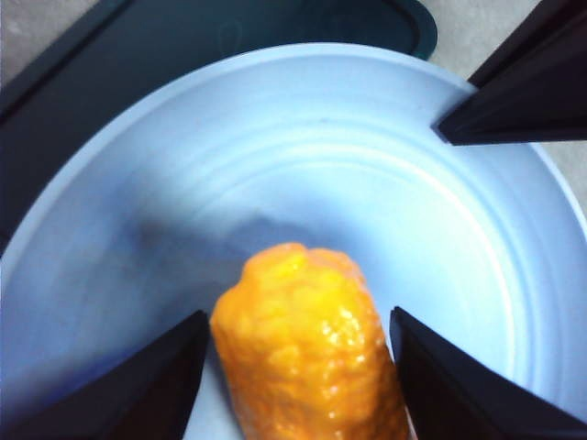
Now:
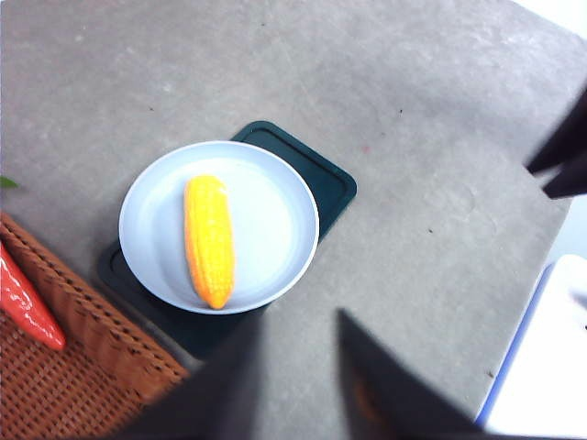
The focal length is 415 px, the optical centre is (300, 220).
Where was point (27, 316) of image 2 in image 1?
out of view
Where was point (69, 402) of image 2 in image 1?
out of view
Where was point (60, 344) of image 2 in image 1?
out of view
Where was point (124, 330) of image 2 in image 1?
out of view
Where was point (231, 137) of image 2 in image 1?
out of view
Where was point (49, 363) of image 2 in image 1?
out of view
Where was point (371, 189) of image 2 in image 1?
[458, 36]
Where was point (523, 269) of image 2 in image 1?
out of view
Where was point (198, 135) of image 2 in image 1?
out of view
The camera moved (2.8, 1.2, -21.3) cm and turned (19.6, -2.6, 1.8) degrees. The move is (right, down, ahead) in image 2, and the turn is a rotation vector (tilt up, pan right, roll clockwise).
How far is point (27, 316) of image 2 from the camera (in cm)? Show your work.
Same point in image 1: out of view, so can't triangulate
Depth ~ 35.3 cm
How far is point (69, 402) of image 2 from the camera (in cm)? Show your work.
Same point in image 1: out of view, so can't triangulate
Depth ~ 35.0 cm
